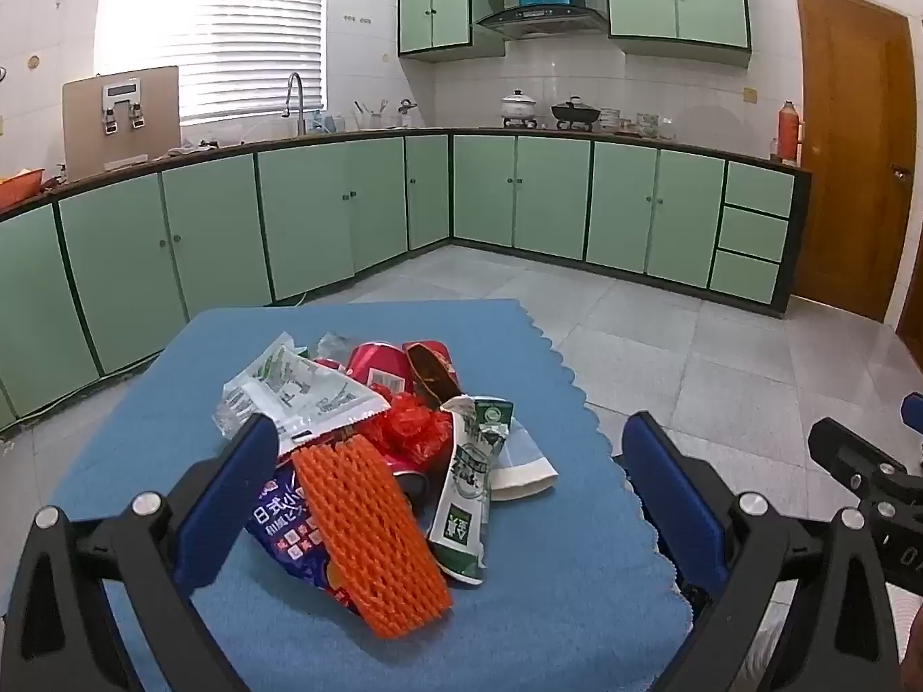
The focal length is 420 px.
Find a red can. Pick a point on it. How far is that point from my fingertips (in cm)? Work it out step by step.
Where the fingertips would meet: pixel (452, 412), depth: about 13.1 cm
Red can: pixel (375, 361), depth: about 36.0 cm
Forward = object depth - fingertip depth = 36.0 - 13.1 = 22.9 cm
Right of the fingertips: about -6.8 cm
Down from the fingertips: about 1.6 cm
Straight-line distance = sqrt(forward^2 + right^2 + down^2) = sqrt(22.9^2 + (-6.8)^2 + 1.6^2) = 23.9 cm
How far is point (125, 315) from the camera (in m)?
1.21
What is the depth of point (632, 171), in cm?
193.8
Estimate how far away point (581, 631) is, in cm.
19.7
